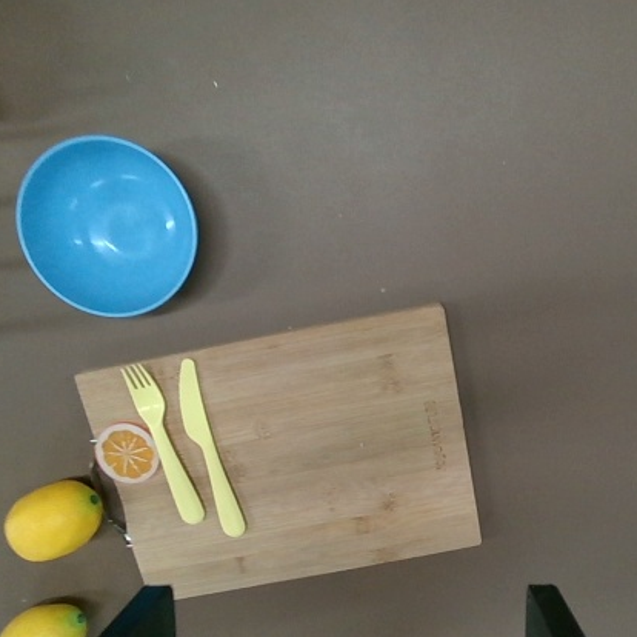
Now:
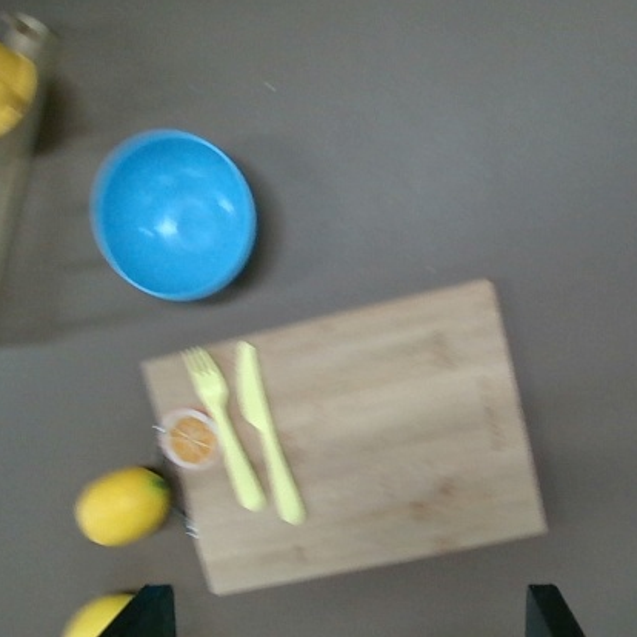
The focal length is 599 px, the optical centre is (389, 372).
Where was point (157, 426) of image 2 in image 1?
[90, 440]
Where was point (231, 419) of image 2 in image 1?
[170, 434]
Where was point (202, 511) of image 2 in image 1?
[139, 524]
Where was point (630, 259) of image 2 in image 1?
[577, 289]
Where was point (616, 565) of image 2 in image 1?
[543, 572]
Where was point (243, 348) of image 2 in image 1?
[183, 363]
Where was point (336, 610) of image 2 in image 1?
[276, 615]
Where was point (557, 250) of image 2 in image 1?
[508, 277]
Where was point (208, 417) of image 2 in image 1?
[145, 432]
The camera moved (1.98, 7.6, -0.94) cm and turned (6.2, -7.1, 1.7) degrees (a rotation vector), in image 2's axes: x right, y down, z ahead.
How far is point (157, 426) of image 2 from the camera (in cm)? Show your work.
Same point in image 1: (90, 440)
Lens distortion: small
Without the rotation = (90, 440) rotated by (-6.2, 7.1, -1.7) degrees = (176, 509)
Shift in y = 509 - 426 = 83 px
Pixels from centre = 509 - 372 = 137 px
Depth = (focal length × move down - pixels from centre × move ahead) / shift = (599 × 7.6 - 137 × (-0.94)) / 83 = (4552.4 - (-128.78)) / 83 = 4681.18 / 83 = 56.4 cm
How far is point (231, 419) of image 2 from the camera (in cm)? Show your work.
Same point in image 1: (170, 434)
Lens distortion: small
Without the rotation = (170, 434) rotated by (-6.2, 7.1, -1.7) degrees = (251, 502)
Shift in y = 502 - 419 = 83 px
Pixels from centre = 502 - 372 = 130 px
Depth = (focal length × move down - pixels from centre × move ahead) / shift = (599 × 7.6 - 130 × (-0.94)) / 83 = (4552.4 - (-122.2)) / 83 = 4674.6 / 83 = 56.3 cm
